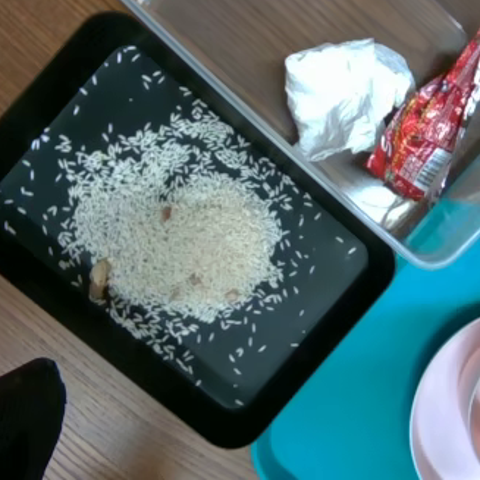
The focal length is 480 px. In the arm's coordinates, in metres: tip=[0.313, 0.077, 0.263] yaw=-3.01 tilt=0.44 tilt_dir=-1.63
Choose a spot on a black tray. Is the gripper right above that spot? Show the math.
Black tray: at (228, 407)
Where the gripper would land: (261, 253)
Gap right in the image ≈ -0.025 m
Gap up in the image ≈ -0.119 m
Image right, in the arm's axes = (cos(yaw), sin(yaw)) = (cos(-3.01), sin(-3.01)) = (-0.991, -0.131)
Image up, in the arm's axes = (-sin(yaw), cos(yaw)) = (0.131, -0.991)
Move = gap right × image right + gap up × image up = -0.025 × (-0.991, -0.131) + (-0.119) × (0.131, -0.991) = (0.009, 0.121) m
Goal = tip + move = (0.313, 0.077) + (0.009, 0.121) = (0.322, 0.198) m
Distance to move = √(0.009² + 0.121²) = 0.121 m
Lined up (within 0.02 m)? 0.121 ≥ 0.02, so no
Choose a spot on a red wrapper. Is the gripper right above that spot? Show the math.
Red wrapper: at (411, 157)
Where the gripper would land: (261, 253)
Gap right in the image ≈ 0.101 m
Gap up in the image ≈ 0.070 m
Image right, in the arm's axes = (cos(yaw), sin(yaw)) = (cos(-3.01), sin(-3.01)) = (-0.991, -0.131)
Image up, in the arm's axes = (-sin(yaw), cos(yaw)) = (0.131, -0.991)
Move = gap right × image right + gap up × image up = 0.101 × (-0.991, -0.131) + 0.070 × (0.131, -0.991) = (-0.091, -0.083) m
Goal = tip + move = (0.313, 0.077) + (-0.091, -0.083) = (0.222, -0.006) m
Distance to move = √((-0.091)² + (-0.083)²) = 0.123 m
Lined up (within 0.02 m)? 0.123 ≥ 0.02, so no
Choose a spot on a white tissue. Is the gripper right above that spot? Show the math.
White tissue: at (348, 78)
Where the gripper would land: (261, 253)
Gap right in the image ≈ 0.053 m
Gap up in the image ≈ 0.120 m
Image right, in the arm's axes = (cos(yaw), sin(yaw)) = (cos(-3.01), sin(-3.01)) = (-0.991, -0.131)
Image up, in the arm's axes = (-sin(yaw), cos(yaw)) = (0.131, -0.991)
Move = gap right × image right + gap up × image up = 0.053 × (-0.991, -0.131) + 0.120 × (0.131, -0.991) = (-0.037, -0.126) m
Goal = tip + move = (0.313, 0.077) + (-0.037, -0.126) = (0.276, -0.049) m
Distance to move = √((-0.037)² + (-0.126)²) = 0.131 m
Lined up (within 0.02 m)? 0.131 ≥ 0.02, so no
